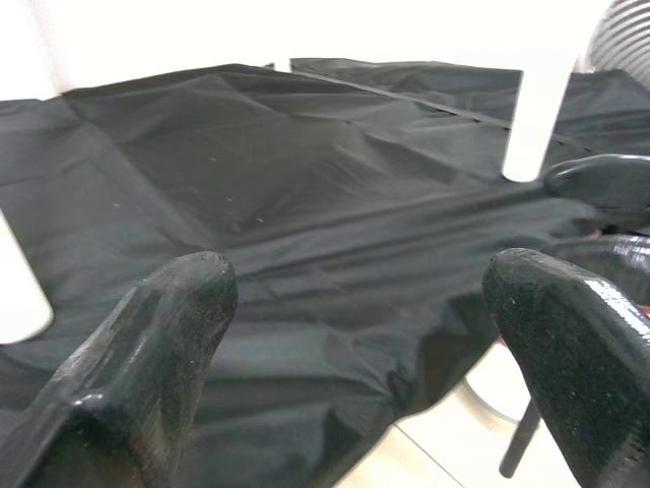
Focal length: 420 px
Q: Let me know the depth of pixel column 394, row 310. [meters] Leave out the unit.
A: 0.20
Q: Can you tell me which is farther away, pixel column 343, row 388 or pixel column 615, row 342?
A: pixel column 343, row 388
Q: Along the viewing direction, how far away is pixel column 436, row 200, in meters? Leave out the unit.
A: 0.28
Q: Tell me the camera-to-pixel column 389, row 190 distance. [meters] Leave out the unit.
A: 0.30
